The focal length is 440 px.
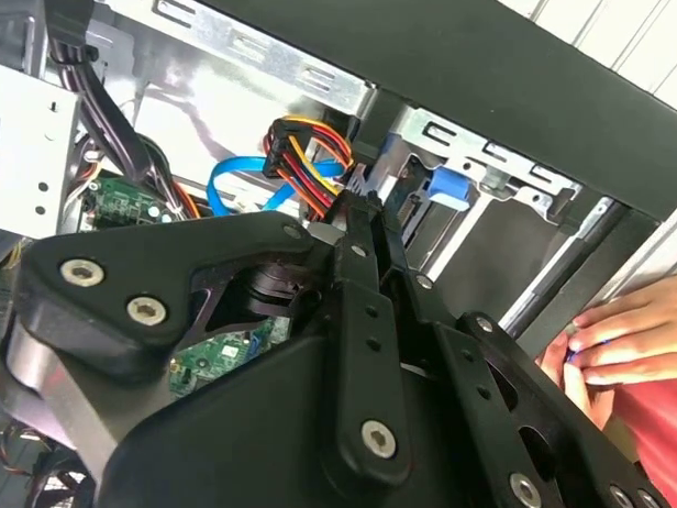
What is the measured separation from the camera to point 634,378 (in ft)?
1.322

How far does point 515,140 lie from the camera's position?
151 mm

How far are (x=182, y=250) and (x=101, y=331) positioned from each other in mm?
26

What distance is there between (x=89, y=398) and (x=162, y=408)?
1.0cm

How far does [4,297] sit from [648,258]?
55.1cm

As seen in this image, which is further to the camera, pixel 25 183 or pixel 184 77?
pixel 184 77

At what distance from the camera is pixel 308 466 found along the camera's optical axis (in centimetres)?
6.2

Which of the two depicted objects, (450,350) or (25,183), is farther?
(25,183)

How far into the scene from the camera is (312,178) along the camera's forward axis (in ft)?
0.520

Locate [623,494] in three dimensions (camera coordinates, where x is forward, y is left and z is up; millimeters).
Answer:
(78, -51, -43)

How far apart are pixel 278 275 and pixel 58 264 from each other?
0.050 meters

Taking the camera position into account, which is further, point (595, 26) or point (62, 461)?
point (62, 461)

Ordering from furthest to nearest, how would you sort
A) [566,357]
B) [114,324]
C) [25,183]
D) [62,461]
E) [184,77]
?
[566,357] > [62,461] > [184,77] > [25,183] > [114,324]

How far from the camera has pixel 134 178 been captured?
0.207 meters

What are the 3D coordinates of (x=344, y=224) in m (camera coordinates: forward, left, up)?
(0.135, -0.002, 0.009)

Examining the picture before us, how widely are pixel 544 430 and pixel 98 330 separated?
0.090m

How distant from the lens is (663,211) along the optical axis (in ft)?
0.565

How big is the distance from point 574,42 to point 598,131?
0.666 ft

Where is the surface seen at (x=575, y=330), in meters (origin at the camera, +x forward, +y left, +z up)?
(0.447, -0.243, -0.078)

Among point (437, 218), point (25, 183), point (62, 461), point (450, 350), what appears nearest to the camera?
point (450, 350)

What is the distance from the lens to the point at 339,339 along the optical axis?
0.081 metres

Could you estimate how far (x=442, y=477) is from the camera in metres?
0.070

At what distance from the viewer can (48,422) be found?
2.90 inches
